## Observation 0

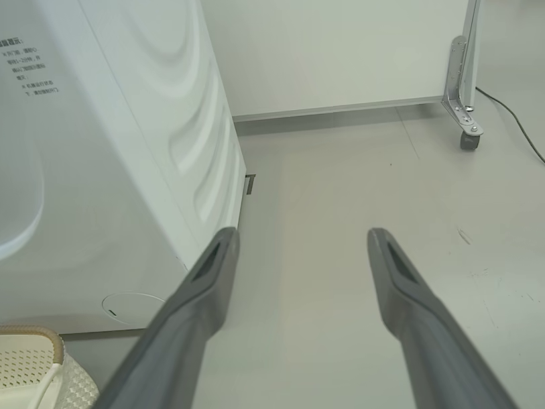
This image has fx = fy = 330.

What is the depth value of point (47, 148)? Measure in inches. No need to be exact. ~12 inches
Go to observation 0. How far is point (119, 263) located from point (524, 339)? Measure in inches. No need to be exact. ~22 inches
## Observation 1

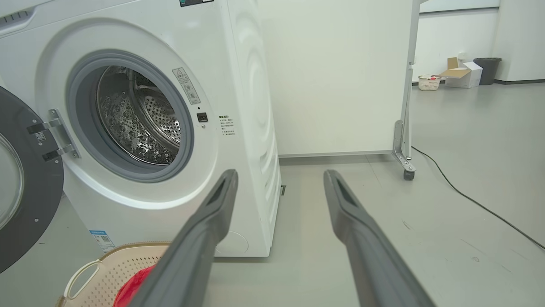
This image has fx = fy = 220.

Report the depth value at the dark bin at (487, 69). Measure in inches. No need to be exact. ~87 inches
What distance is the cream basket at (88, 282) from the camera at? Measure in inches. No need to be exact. ~20 inches
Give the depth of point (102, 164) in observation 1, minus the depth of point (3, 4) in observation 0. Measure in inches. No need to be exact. 14 inches
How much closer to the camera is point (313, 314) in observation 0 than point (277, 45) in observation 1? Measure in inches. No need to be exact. 15 inches
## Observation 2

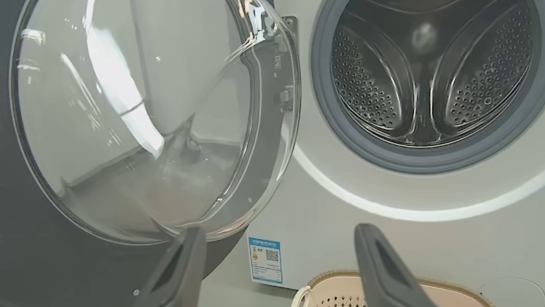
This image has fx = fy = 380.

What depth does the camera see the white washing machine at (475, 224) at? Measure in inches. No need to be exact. ~22 inches
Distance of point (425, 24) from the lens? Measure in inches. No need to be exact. ~30 inches
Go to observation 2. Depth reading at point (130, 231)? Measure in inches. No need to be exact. ~13 inches
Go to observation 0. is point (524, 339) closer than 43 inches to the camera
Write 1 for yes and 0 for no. 1
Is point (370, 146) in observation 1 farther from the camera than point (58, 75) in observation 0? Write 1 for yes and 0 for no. 1
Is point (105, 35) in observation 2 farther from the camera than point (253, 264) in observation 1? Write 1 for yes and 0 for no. 0
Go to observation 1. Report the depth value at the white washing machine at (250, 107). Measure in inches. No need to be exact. ~21 inches
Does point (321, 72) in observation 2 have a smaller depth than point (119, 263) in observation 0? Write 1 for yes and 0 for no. 0
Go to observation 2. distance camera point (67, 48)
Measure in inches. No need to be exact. ~10 inches
